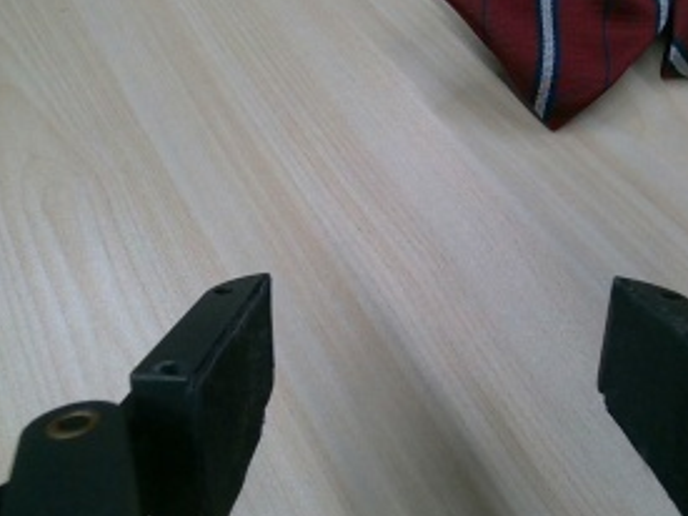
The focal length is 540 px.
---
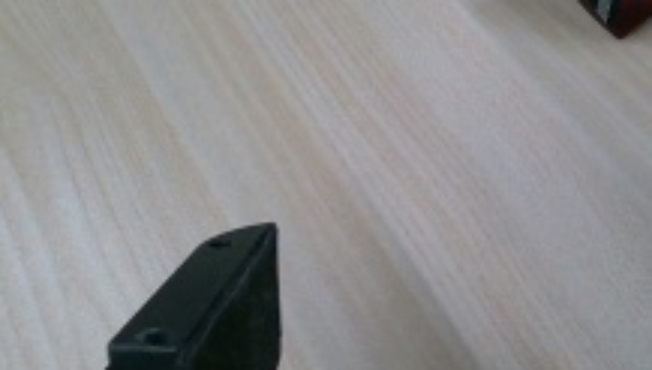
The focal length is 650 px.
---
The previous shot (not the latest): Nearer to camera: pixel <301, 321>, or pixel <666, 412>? Pixel <666, 412>.
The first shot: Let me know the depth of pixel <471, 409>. 13.9 cm.
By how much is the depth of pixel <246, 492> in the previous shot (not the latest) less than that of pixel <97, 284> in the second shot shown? 2.2 cm.
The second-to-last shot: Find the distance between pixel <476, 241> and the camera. 15.7 cm.
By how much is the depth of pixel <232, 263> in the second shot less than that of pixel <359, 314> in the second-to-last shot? 6.6 cm.
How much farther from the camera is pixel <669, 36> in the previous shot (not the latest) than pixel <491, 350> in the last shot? 2.9 cm.
